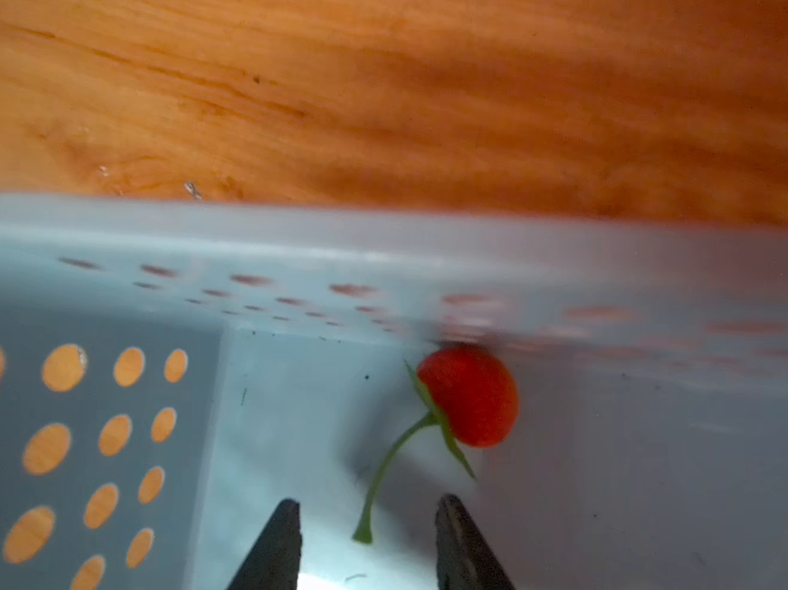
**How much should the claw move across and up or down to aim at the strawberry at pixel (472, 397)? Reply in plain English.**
1.0 in to the right and 0.6 in up in the end effector's frame.

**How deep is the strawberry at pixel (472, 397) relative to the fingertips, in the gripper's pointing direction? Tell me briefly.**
Close to 0.9 in.

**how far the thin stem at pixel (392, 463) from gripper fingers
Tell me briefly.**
0.9 in in a straight line.

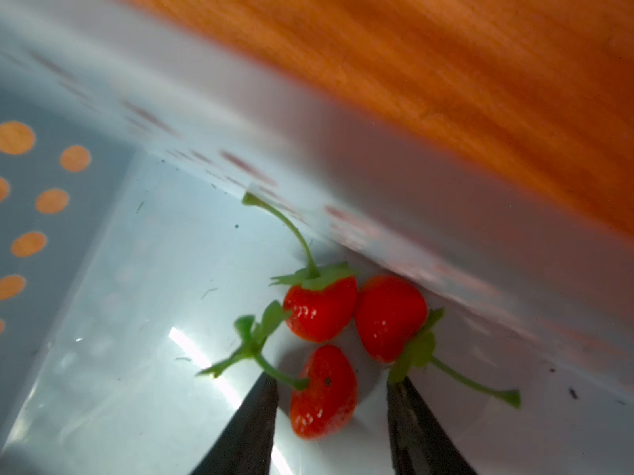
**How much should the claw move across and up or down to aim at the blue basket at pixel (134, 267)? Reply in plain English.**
3.2 in to the left and 1.1 in up in the end effector's frame.

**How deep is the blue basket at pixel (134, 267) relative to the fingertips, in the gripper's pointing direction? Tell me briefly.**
Close to 1.1 in.

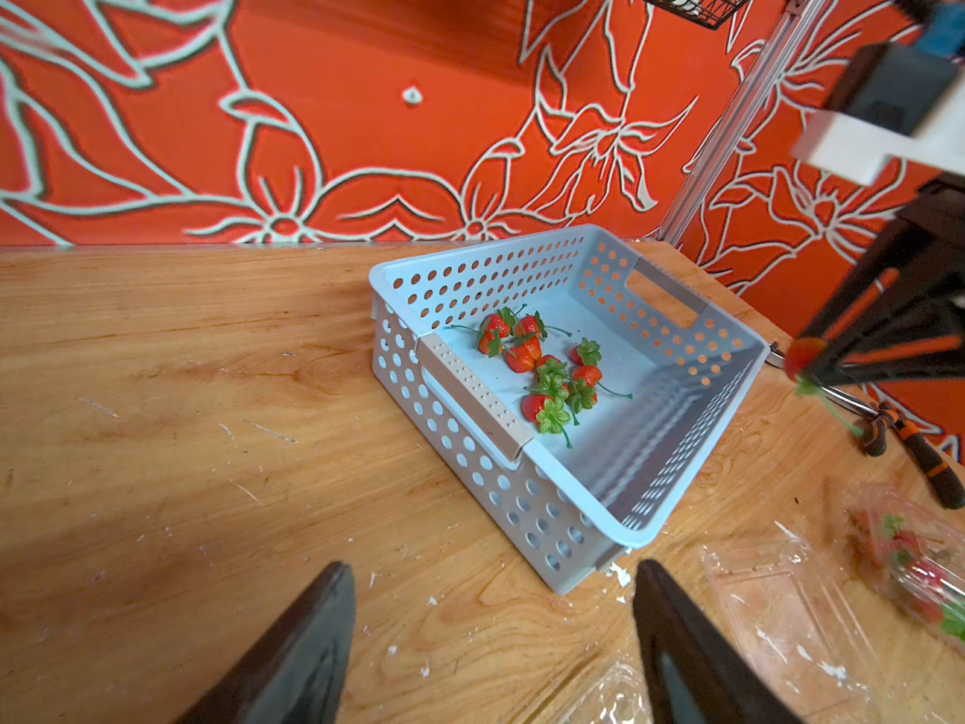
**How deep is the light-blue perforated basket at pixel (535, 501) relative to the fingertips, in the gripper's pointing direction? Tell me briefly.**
Close to 3.6 in.

